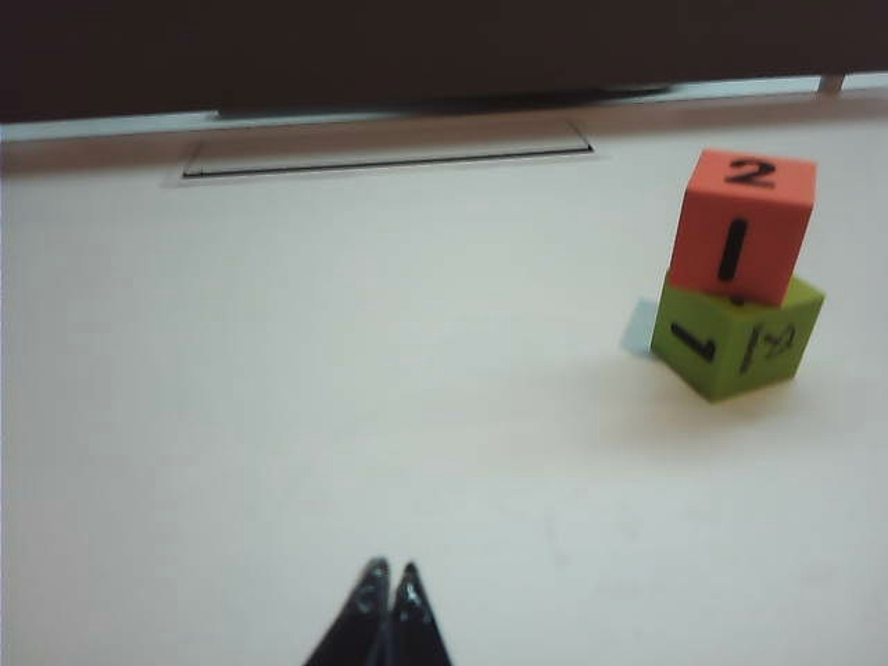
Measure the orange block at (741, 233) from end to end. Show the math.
Actual size ≈ 6.7 cm
Edge pixels: (730, 294), (756, 155)
Apparent size = √((756 - 730)² + (294 - 155)²) = 141 px
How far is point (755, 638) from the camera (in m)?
0.213
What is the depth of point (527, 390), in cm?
32.1
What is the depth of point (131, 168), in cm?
59.8
